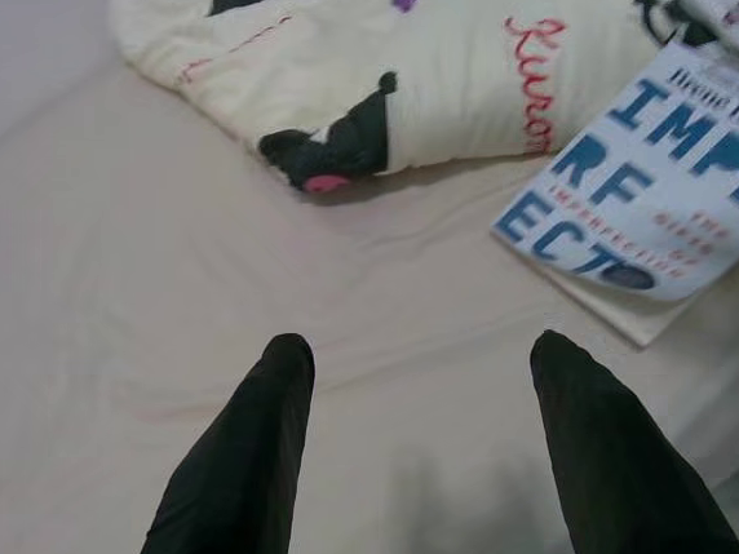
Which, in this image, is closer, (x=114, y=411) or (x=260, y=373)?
(x=260, y=373)

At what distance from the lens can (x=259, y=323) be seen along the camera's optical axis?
0.443 meters

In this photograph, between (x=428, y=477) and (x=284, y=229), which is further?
(x=284, y=229)

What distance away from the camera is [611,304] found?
13.79 inches

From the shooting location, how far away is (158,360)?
457 mm

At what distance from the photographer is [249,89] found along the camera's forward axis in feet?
1.736

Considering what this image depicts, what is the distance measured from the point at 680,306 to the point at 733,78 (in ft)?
0.568

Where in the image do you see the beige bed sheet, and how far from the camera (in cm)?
(133, 258), 53.1 cm

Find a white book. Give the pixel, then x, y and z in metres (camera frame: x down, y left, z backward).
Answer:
[650, 182], at (-0.067, -0.199, -0.369)

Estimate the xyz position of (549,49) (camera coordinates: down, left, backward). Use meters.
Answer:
(-0.172, -0.136, -0.393)

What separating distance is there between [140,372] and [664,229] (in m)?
0.426

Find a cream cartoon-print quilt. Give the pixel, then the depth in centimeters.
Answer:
(406,52), 41.8 centimeters

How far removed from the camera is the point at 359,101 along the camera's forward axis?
42.0 cm

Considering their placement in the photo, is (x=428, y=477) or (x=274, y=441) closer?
(x=274, y=441)

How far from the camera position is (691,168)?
36.2 centimetres

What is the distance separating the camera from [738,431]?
32.2 centimetres

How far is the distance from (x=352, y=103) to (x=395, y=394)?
0.230 meters

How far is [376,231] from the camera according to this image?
17.78 inches

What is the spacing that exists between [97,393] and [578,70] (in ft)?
1.549

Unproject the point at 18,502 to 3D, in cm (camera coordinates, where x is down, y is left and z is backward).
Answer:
(18.0, 27.9, -42.8)
